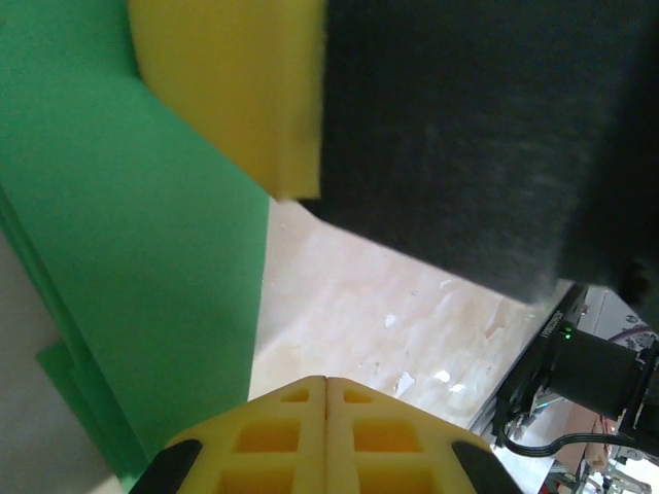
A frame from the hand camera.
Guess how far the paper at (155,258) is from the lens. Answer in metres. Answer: ~0.076 metres.
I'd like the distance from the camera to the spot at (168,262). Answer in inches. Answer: ~3.1 inches.
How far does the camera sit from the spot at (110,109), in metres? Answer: ~0.063 metres.
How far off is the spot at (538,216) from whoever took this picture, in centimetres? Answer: ~4.6 centimetres.
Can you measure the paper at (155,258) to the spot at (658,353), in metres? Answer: ~0.385 metres.
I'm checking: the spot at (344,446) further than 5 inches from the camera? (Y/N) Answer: N.
